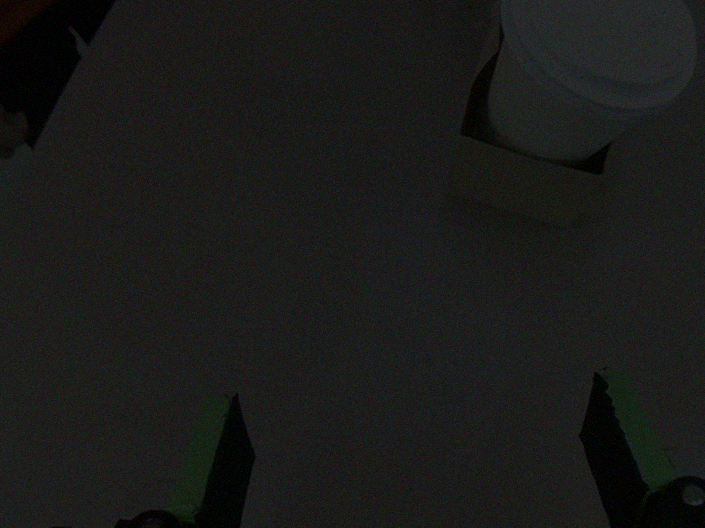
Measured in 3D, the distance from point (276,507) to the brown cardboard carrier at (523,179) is 0.26 metres.
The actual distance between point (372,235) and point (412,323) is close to 0.06 metres.
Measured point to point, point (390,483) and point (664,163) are 0.29 metres apart.
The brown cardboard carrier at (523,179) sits 0.33 metres from the camera.
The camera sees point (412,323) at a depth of 0.38 metres.
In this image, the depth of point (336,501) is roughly 0.35 metres.
